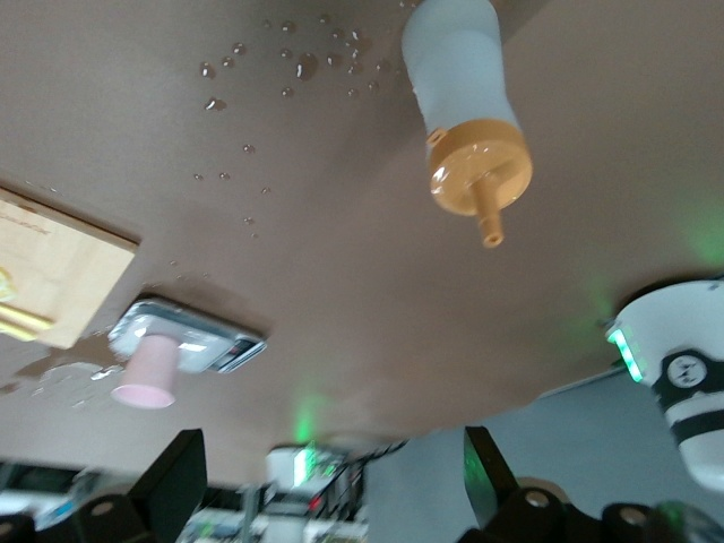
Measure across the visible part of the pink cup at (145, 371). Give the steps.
True size ≈ 9.8 cm
Edge pixels: (142, 407), (149, 336)
Apparent size = √((149 − 142)² + (407 − 336)²) = 71 px
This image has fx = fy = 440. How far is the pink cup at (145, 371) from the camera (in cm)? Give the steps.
Depth = focal length × true size ÷ apparent size = 440 × 9.8 ÷ 71 = 60.7 cm
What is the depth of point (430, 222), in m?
0.493
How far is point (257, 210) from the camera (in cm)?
47.8
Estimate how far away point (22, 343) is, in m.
0.733
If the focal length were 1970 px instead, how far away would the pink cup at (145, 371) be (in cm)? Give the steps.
Depth = focal length × true size ÷ apparent size = 1970 × 9.8 ÷ 71 = 271.9 cm
